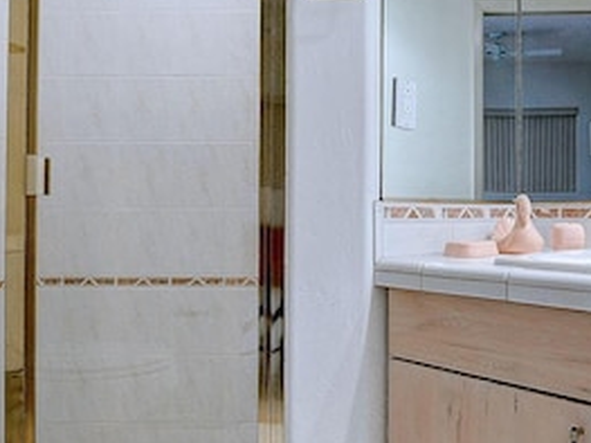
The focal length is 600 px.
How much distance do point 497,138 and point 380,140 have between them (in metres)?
0.38

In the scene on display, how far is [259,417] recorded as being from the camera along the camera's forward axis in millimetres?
1479

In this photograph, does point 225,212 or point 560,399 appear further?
point 225,212

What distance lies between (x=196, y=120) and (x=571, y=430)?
1349 mm

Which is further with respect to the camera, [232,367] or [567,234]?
[232,367]

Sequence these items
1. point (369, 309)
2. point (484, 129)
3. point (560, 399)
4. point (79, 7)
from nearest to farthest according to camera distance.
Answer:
point (560, 399)
point (369, 309)
point (484, 129)
point (79, 7)

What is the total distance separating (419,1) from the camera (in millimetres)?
1485

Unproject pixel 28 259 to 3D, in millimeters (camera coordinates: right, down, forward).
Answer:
(-623, 87, 1650)

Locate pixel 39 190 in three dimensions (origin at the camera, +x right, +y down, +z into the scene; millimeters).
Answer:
(-604, -84, 1653)

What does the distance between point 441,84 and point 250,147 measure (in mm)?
529

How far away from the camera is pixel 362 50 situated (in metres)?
1.28

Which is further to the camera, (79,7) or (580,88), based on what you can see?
(79,7)

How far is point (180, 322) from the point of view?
193 cm

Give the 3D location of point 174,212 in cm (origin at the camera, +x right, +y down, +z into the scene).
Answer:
(-34, -3, 192)

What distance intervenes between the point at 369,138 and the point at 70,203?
2.95 ft

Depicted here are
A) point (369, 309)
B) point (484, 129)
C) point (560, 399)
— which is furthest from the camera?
point (484, 129)

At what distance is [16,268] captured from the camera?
5.39 ft

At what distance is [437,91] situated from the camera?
5.01 ft

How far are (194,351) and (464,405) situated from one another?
99cm

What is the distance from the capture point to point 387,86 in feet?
4.65

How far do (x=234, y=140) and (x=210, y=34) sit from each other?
0.38 meters

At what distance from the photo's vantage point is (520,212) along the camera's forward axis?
1.29 metres

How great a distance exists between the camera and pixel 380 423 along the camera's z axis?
1302 millimetres
